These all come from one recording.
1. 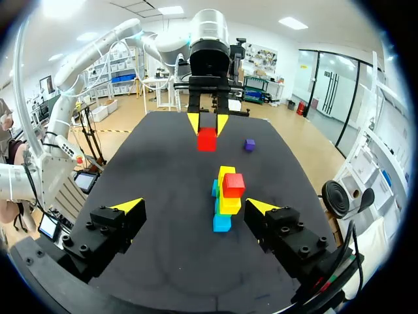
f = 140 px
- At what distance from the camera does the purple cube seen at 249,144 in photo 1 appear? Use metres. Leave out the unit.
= 0.47
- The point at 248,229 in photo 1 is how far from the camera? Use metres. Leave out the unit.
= 0.25
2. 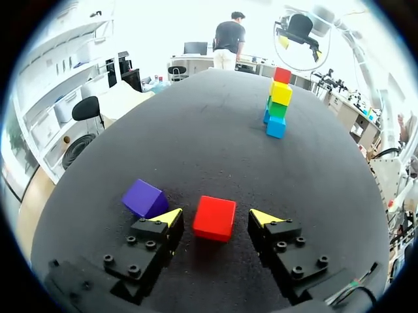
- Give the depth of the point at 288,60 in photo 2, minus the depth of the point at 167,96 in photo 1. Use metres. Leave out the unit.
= -1.38
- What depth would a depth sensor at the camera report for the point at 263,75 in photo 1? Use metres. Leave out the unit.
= 3.69
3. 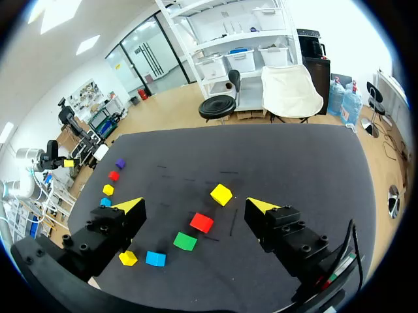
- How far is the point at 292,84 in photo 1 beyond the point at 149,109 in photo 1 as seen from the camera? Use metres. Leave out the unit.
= 0.93
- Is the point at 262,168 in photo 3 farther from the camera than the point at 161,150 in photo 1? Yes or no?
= no
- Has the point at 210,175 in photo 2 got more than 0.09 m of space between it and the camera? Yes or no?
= yes
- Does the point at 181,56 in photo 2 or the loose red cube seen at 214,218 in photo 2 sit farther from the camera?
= point at 181,56 in photo 2
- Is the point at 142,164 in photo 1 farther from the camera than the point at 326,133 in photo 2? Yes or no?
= yes
